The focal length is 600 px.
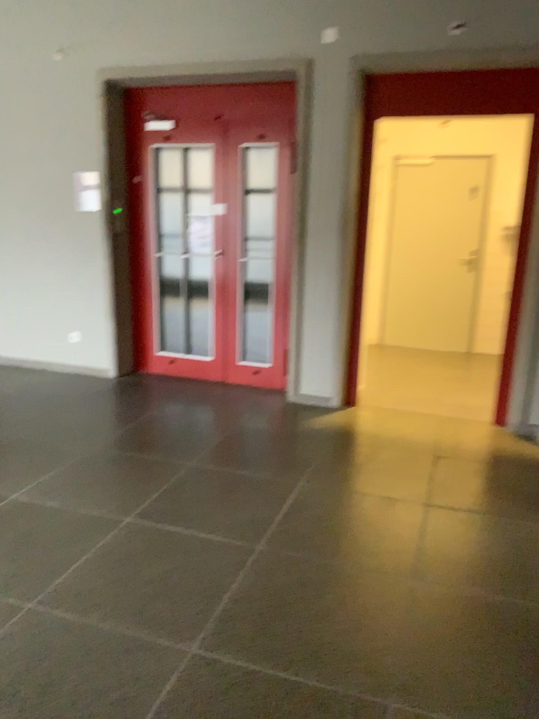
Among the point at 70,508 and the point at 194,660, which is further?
the point at 70,508

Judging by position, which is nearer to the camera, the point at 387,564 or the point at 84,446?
the point at 387,564

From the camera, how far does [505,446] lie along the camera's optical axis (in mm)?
3965

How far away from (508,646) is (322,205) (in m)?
3.06

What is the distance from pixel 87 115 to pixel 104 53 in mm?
482

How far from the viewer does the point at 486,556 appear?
2674 mm

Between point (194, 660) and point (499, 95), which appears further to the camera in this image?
point (499, 95)

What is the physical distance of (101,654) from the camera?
6.65ft

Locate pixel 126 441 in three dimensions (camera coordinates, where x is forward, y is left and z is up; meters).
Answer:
(3.85, 0.91, -0.57)

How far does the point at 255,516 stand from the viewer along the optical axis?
9.70ft

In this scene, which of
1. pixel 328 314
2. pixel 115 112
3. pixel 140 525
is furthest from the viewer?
pixel 115 112

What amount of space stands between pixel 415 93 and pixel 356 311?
1.55 m

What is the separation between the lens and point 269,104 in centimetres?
453

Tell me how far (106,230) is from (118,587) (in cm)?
331

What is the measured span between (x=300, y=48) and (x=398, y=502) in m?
3.09

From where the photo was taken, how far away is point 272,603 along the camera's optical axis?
90.6 inches

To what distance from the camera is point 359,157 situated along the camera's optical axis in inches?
167

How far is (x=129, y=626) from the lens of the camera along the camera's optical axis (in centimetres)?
217

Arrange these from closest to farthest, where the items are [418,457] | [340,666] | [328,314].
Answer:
[340,666] → [418,457] → [328,314]

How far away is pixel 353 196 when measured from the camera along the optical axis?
4.30 meters

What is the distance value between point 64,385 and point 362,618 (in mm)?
3497

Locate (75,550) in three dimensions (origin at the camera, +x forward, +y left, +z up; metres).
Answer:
(2.63, 0.84, -0.87)

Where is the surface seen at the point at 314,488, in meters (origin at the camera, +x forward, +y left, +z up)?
(3.28, -0.25, -0.75)
